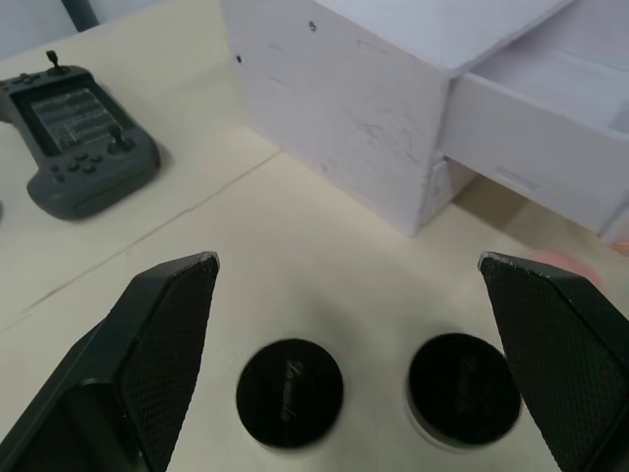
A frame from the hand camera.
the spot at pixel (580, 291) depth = 7.0 cm
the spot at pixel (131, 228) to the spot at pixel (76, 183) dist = 5.1 cm
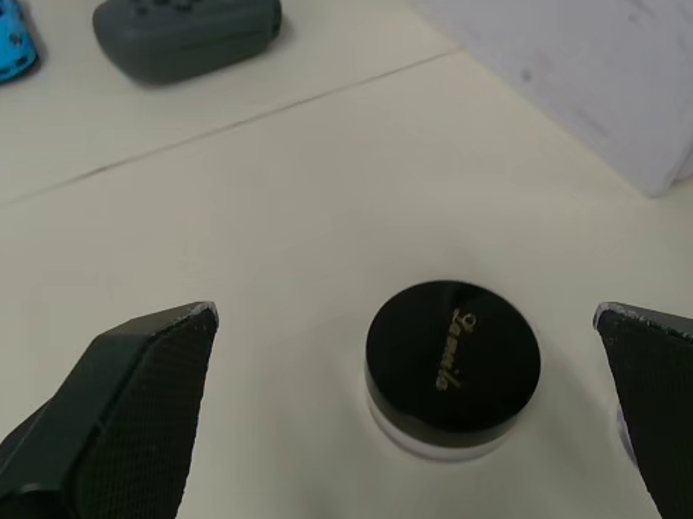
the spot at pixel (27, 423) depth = 6.3 cm
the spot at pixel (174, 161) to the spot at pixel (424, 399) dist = 16.1 cm
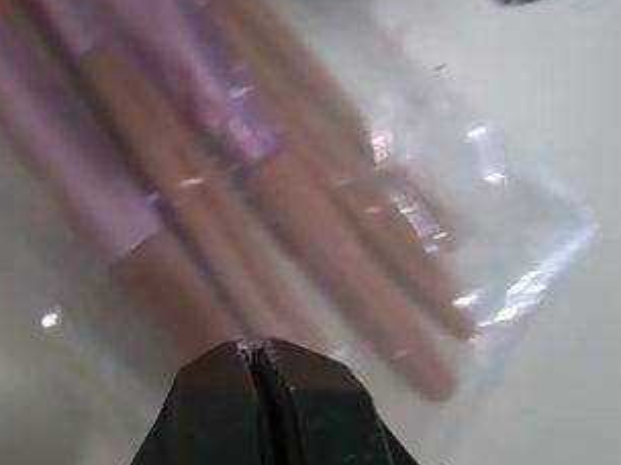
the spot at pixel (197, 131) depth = 12.1 cm
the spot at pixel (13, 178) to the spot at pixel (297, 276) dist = 4.5 cm
